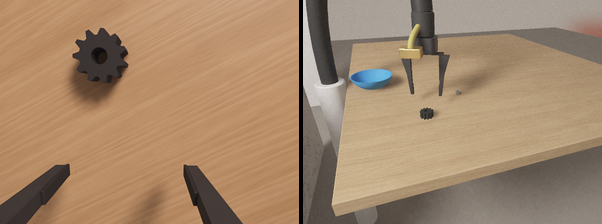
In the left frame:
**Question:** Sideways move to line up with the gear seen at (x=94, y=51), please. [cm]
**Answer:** It comes to 2.1 cm left.

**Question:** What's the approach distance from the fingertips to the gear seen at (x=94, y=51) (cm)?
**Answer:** Close to 1.6 cm.

